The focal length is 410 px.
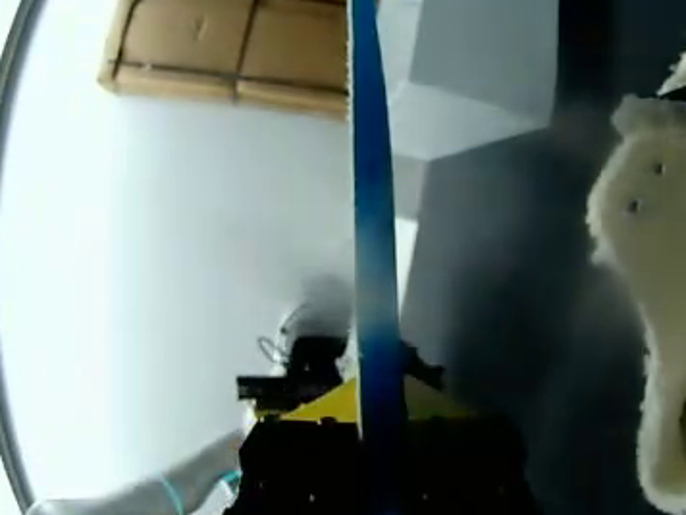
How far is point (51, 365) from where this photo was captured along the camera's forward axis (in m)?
1.48

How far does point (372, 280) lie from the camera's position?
8.8 centimetres

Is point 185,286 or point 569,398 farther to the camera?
point 185,286

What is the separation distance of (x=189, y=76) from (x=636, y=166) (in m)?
1.53

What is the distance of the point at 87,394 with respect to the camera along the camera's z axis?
1.51m

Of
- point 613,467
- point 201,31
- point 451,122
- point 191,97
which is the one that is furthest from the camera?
point 191,97

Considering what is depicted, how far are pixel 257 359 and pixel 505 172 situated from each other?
4.508 feet

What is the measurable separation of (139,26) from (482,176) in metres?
1.52

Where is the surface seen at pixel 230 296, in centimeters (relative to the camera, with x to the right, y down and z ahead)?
(-43.7, 15.1, 153.3)

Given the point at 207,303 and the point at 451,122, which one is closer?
the point at 451,122

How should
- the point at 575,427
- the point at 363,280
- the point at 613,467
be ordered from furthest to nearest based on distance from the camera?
the point at 575,427
the point at 613,467
the point at 363,280

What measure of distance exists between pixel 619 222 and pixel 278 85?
138.6cm

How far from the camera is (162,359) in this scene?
154.8cm

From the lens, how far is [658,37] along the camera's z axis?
0.601 ft

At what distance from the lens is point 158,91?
4.550 feet

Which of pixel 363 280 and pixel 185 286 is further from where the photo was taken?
pixel 185 286

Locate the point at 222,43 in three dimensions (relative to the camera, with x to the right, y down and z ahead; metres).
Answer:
(-0.462, -0.774, 1.308)

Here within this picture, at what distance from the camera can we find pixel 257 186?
148.9 centimetres

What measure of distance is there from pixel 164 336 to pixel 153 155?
72.0 cm

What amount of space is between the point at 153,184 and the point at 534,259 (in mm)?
1482

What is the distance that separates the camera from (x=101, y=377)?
1518mm

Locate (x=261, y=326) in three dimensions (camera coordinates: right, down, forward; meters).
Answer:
(-0.322, 0.271, 1.558)

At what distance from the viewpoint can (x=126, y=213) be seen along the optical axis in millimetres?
1465
